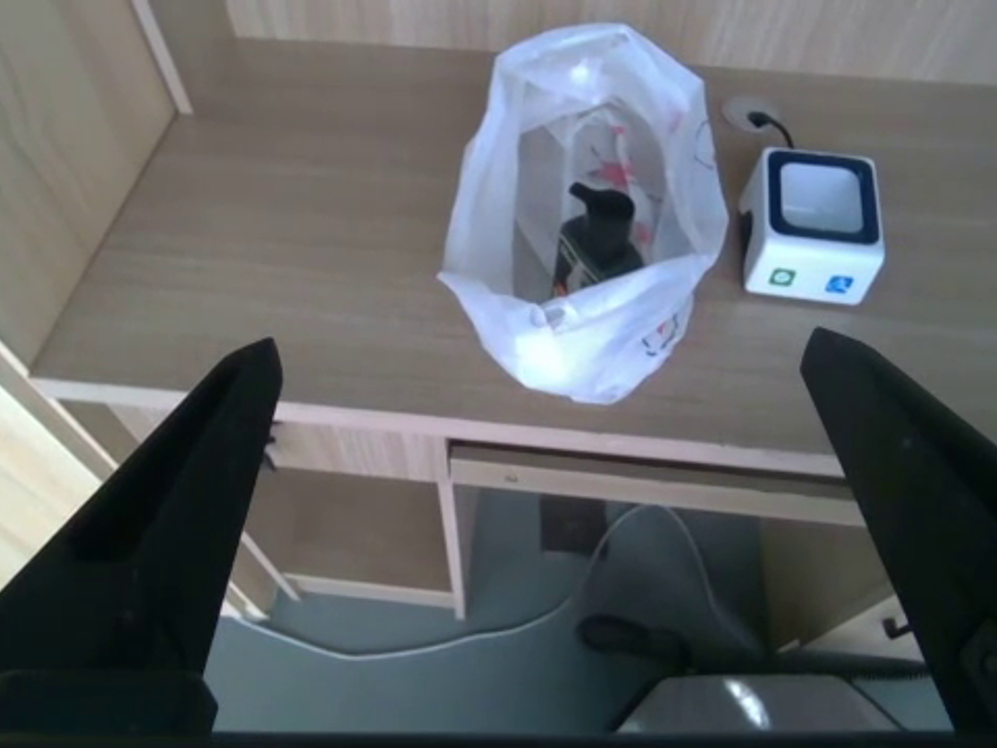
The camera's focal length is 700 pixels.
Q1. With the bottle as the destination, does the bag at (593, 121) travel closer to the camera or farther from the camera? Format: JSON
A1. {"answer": "closer"}

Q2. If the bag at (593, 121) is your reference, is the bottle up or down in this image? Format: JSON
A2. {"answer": "down"}

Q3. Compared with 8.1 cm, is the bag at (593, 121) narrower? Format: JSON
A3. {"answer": false}

